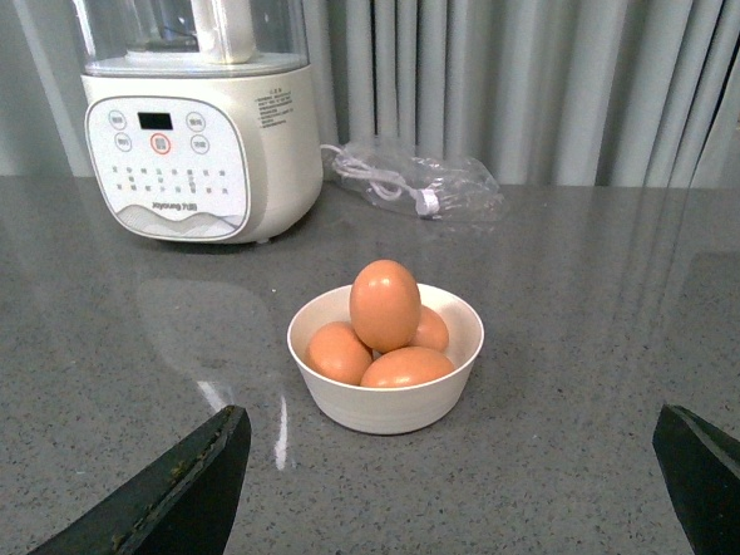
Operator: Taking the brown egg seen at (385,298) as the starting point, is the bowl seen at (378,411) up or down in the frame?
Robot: Down
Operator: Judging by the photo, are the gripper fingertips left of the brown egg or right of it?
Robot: Right
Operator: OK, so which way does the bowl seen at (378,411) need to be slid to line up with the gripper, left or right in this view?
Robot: Right
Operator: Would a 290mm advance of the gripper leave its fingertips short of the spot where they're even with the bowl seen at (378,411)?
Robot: Nope
